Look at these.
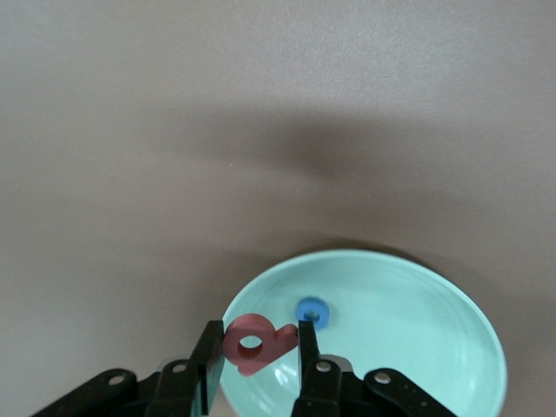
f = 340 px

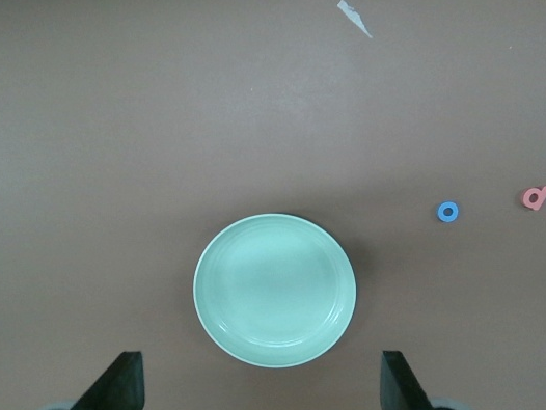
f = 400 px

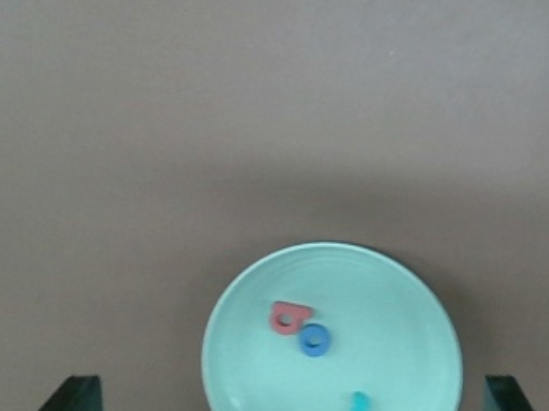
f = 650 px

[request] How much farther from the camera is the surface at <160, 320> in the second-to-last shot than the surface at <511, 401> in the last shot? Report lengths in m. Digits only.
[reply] 0.398
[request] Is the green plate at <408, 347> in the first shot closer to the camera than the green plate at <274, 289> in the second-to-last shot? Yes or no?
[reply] Yes
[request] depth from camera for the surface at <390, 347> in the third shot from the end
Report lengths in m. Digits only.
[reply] 0.248
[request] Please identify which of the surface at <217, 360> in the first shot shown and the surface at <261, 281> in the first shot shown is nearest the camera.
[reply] surface at <217, 360> in the first shot shown
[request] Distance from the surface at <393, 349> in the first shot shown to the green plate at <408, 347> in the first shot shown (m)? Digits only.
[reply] 0.011
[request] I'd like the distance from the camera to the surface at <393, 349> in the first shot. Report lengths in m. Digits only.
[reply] 0.248
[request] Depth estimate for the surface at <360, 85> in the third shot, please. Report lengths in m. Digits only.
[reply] 0.485
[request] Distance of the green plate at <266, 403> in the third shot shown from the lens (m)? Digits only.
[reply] 0.534
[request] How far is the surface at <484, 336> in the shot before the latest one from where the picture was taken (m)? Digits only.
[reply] 0.505
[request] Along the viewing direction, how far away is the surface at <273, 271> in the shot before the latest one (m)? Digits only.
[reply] 0.505
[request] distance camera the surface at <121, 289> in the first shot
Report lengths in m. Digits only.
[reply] 0.280
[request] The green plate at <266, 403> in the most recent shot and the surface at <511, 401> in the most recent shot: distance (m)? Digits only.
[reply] 0.422
